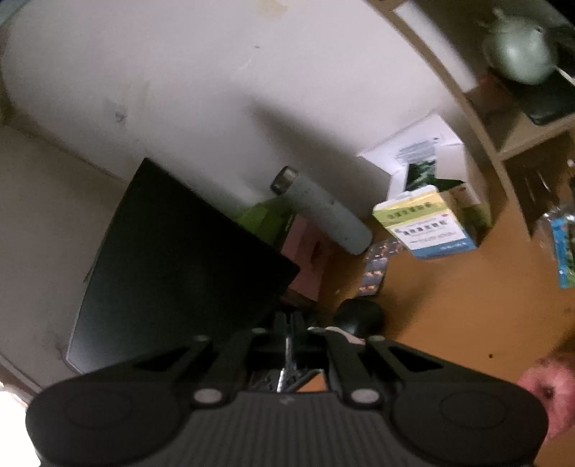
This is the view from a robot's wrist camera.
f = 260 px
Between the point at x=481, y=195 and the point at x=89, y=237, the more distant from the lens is the point at x=89, y=237.
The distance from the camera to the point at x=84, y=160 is 72.7 centimetres.
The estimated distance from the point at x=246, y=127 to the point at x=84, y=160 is 71.4 centimetres.
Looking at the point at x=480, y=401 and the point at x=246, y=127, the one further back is the point at x=246, y=127.
